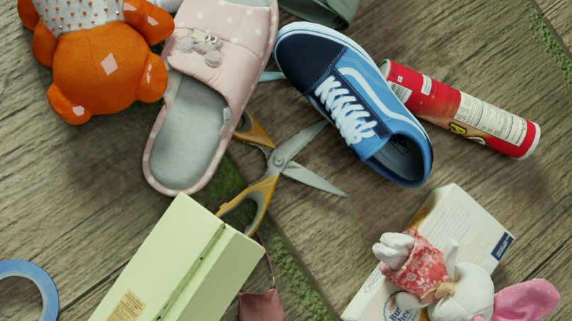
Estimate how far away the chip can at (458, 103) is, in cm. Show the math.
Opposite edges: (380, 70), (539, 139)
Real size across the line of sight ~ 21.7 cm
Size in pixels = sqrt((539 - 380)**2 + (139 - 70)**2) = 173 px
Focal length ~ 650 px
Distance = focal length * real size / size in pixels = 650 * 21.7 / 173 = 81.5 cm
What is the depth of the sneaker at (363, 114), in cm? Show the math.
Opposite edges: (284, 25), (426, 180)
Real size across the line of sight ~ 23.8 cm
Size in pixels = sqrt((426 - 284)**2 + (180 - 25)**2) = 210 px
Distance = focal length * real size / size in pixels = 650 * 23.8 / 210 = 73.7 cm
